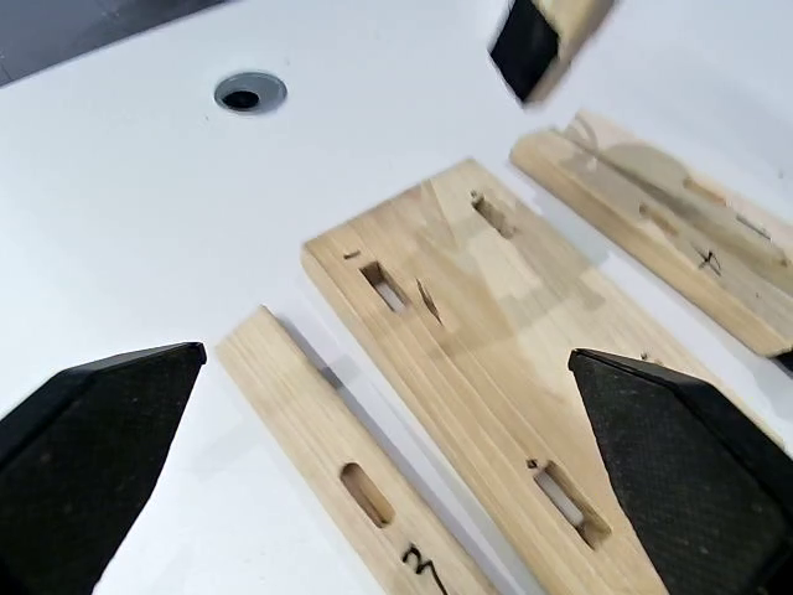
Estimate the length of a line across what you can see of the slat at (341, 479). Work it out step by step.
Real size ≈ 3.3 cm
Endpoints: (319, 498), (379, 449)
Apparent size = √((379 − 319)² + (498 − 449)²) = 77 px
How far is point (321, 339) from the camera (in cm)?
22.4
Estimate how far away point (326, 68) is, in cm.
34.2
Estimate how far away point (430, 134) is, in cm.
31.3
